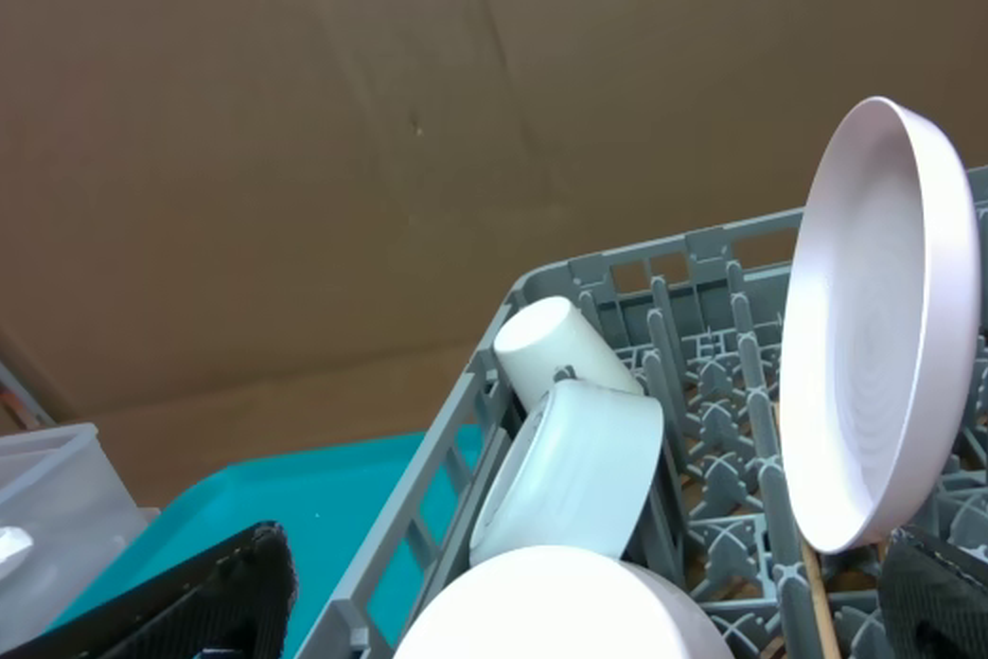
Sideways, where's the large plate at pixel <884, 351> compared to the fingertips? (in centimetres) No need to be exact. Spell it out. Thirteen centimetres right.
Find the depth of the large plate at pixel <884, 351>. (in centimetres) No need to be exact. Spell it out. Twenty-six centimetres.
